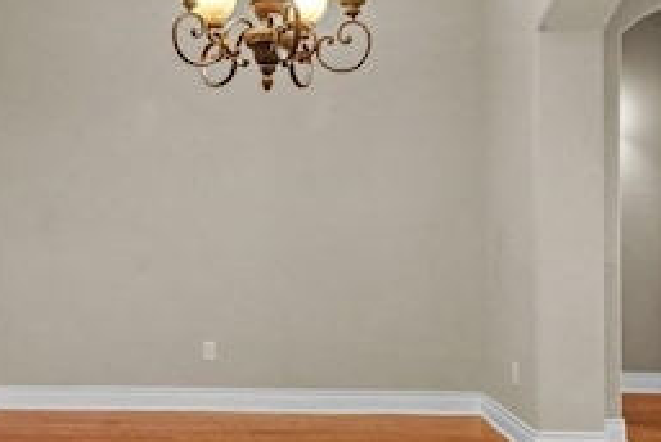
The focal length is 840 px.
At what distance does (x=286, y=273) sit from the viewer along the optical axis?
17.6 ft

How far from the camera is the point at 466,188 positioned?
214 inches

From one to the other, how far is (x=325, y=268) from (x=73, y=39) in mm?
2179

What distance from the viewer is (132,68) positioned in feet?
17.3

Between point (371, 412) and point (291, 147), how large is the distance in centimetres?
175

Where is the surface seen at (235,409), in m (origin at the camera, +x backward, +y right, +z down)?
(-5.32, -0.62, 1.21)

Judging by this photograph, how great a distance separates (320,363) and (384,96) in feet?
5.71

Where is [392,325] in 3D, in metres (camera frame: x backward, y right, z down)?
(-5.39, 0.37, 0.66)

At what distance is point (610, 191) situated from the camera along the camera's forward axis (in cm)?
494

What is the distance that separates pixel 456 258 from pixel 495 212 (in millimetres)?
410

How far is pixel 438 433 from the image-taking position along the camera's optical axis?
4.95 meters

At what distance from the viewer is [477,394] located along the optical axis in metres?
5.41

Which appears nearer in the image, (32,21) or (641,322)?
(32,21)

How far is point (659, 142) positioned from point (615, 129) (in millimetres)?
1772

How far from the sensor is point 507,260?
4.97m

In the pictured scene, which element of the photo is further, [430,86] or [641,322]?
[641,322]

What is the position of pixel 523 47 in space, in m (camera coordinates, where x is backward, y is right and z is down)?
(-4.68, 1.01, -0.93)

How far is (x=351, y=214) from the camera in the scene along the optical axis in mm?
5379

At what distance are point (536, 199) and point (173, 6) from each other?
2.53 metres

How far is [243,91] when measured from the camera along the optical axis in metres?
5.33
